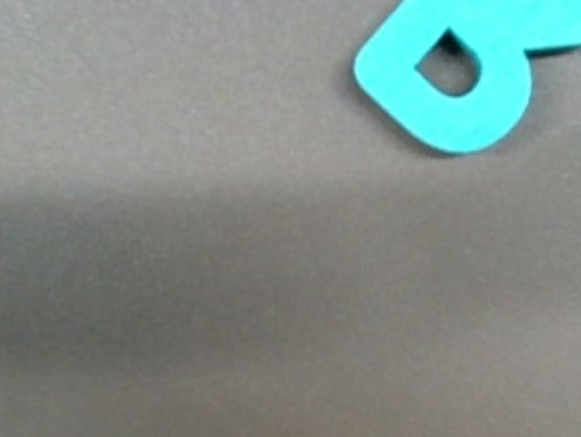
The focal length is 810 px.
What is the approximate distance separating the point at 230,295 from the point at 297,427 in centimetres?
2.7

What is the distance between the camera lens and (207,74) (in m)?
0.138

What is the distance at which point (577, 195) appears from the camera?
13.2 centimetres

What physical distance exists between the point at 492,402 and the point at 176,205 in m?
0.065

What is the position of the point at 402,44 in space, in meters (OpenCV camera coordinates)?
(0.017, -0.026, 0.125)

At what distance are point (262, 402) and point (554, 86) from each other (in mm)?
74

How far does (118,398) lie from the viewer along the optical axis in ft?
0.483

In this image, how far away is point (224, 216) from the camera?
0.140 meters

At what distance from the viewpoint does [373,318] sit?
0.139m

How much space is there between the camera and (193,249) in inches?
5.59

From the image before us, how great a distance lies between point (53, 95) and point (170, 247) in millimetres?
32

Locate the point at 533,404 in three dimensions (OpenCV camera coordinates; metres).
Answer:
(0.043, 0.033, 0.137)

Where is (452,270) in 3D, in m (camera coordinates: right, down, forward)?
(0.028, 0.009, 0.136)

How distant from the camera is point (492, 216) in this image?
135 millimetres

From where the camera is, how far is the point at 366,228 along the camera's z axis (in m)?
0.138

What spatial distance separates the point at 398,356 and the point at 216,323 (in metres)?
0.033

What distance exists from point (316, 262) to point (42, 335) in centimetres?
5.2

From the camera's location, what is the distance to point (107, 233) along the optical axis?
144 millimetres
